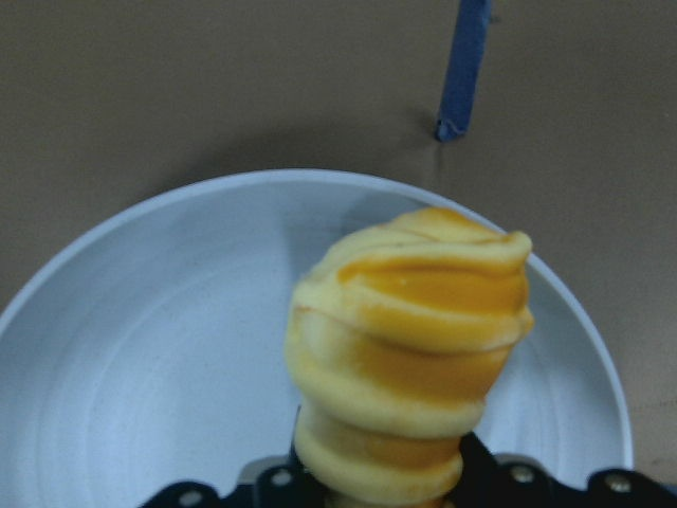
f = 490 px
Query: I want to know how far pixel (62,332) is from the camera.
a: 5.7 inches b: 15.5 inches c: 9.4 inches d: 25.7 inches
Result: a
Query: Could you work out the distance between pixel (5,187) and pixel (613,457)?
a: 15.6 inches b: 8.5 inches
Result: b
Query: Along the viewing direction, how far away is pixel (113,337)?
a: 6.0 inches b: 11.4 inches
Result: a
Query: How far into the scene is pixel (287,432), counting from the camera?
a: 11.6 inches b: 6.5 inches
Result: b
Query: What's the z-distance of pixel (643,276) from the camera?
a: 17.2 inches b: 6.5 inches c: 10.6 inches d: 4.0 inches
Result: b
